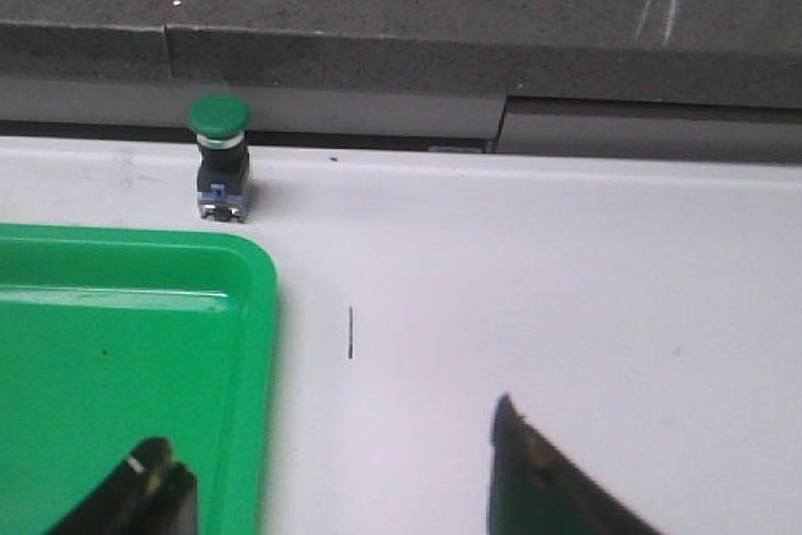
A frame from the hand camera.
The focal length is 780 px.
how far forward must the claw go to be level with the green button
Use centimetres.
36.9
How far to the side of the end effector does the green button lie (centimetres)? Count right as positive.
-6.7
Distance from the end of the fingers to the green tray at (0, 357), please. Use centimetres.
36.2
